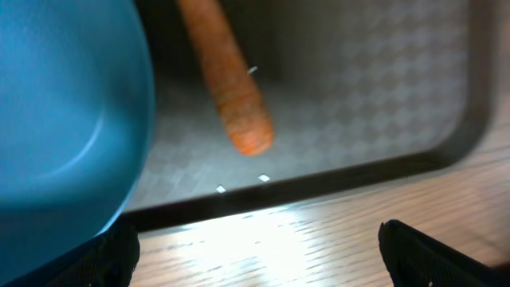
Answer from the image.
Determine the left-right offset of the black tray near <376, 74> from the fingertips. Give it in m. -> Maybe 0.083 m right.
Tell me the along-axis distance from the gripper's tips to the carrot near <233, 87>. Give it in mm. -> 71 mm more.
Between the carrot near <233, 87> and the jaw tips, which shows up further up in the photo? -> The carrot near <233, 87> is further up in the photo.
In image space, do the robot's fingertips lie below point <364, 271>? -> No.
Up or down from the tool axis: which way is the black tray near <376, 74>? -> Go up.
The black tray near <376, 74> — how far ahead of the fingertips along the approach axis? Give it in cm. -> About 10.9 cm, forward only.
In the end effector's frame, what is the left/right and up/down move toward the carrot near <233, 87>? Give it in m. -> It's 0.013 m left and 0.037 m up.
